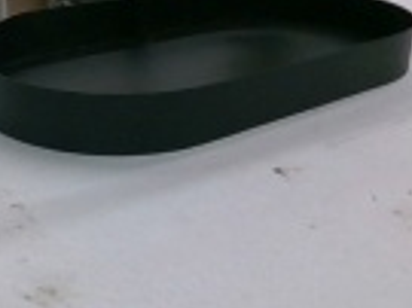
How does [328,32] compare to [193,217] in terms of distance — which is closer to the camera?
[193,217]

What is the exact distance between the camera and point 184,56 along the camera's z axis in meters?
0.436

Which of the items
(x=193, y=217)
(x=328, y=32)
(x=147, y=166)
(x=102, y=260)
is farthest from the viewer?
(x=328, y=32)

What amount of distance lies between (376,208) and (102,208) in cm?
10.8

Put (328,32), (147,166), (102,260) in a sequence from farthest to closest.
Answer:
(328,32)
(147,166)
(102,260)

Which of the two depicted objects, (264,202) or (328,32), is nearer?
(264,202)

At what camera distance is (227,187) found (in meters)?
0.283

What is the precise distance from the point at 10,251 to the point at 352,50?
22.3cm

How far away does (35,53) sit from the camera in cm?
40.3

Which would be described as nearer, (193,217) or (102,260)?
(102,260)

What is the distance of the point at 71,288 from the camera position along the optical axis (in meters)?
0.215

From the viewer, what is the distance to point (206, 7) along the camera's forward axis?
49.2 cm

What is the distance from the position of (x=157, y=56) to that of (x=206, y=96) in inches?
5.28

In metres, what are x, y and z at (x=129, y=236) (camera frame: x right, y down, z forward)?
(-0.029, 0.030, 0.244)

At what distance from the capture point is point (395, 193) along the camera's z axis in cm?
29.1

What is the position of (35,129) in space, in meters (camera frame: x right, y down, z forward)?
(-0.079, -0.011, 0.298)

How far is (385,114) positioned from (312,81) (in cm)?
4.5

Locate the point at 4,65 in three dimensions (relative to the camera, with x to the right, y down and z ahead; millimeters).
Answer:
(-120, -53, 381)

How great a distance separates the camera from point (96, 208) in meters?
0.259

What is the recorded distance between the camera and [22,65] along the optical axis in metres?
0.392

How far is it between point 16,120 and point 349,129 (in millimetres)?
164

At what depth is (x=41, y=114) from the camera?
0.960 ft

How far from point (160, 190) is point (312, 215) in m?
0.060
